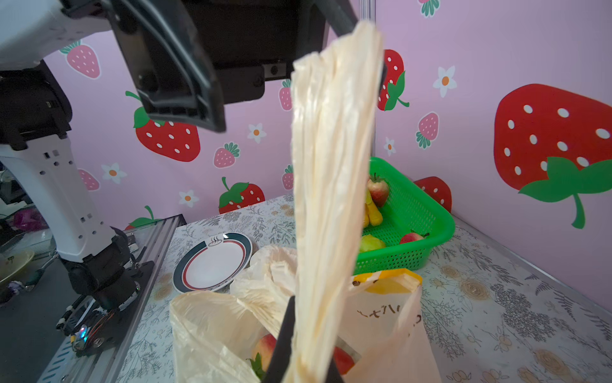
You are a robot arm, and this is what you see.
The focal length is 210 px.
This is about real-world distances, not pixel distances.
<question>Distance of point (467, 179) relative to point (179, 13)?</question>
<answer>approx. 60.2 centimeters</answer>
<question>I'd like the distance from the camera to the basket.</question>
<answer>approx. 46.2 centimeters</answer>
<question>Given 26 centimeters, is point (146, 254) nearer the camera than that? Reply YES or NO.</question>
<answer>NO</answer>
